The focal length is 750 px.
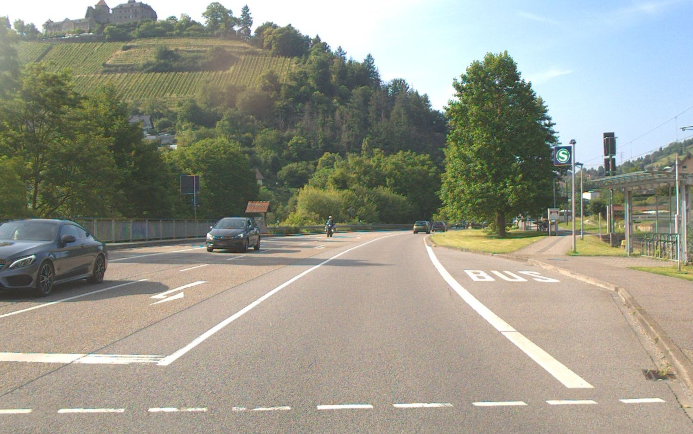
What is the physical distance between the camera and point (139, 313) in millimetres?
12153

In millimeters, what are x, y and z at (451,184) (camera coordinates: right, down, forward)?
(9059, -2686, 64207)

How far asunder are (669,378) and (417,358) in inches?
103

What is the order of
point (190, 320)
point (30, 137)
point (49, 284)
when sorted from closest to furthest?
point (190, 320)
point (49, 284)
point (30, 137)

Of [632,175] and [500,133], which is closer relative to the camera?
[632,175]

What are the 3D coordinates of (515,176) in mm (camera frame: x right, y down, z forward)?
(13846, -3184, 60923)

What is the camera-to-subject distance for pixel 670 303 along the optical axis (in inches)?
534

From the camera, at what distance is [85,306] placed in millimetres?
13074

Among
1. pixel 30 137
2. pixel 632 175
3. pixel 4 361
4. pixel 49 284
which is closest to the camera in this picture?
pixel 4 361

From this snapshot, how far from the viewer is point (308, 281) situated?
1860 cm

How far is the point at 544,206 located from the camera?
62.8 m

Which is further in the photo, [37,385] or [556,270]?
[556,270]

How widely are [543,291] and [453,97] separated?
49427mm

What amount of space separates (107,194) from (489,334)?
1549 inches

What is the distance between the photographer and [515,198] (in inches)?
2353

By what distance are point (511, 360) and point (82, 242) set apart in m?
10.7

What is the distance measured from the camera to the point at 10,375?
737cm

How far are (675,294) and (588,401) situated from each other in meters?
9.16

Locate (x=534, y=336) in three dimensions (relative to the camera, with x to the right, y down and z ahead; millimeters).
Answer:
(2525, 1526, 10000)

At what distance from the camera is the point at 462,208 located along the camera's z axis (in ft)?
199

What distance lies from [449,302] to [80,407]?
902 cm

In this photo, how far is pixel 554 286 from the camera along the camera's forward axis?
17959mm
